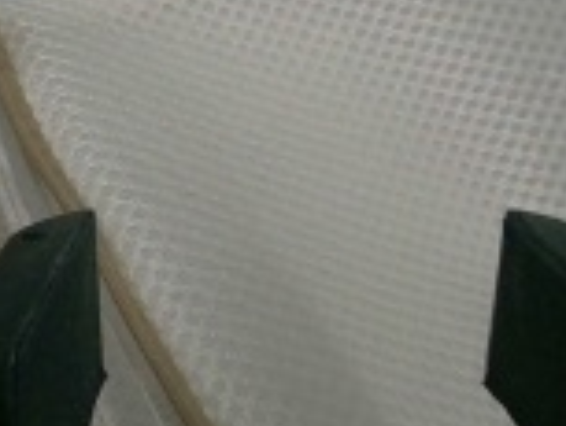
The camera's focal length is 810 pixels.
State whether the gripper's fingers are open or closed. Open, spread apart
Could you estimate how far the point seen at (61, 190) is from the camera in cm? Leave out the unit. 17.5
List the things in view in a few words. White mesh material, tan edging strip, two dark gripper fingers
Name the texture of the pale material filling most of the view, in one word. Mesh
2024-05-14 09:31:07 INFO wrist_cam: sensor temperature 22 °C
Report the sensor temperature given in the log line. The sensor temperature is 22 °C.
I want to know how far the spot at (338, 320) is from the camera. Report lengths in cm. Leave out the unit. 17.8
